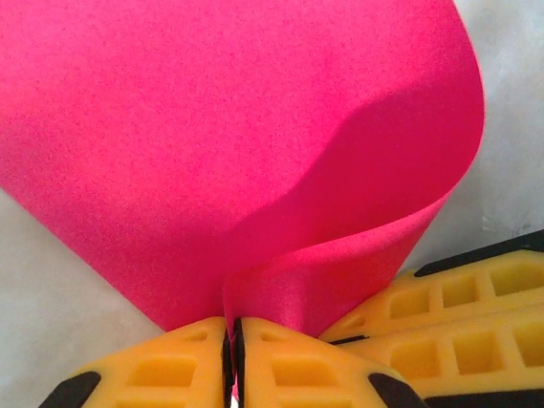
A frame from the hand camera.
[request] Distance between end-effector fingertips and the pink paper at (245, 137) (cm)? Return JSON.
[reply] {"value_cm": 4.9}
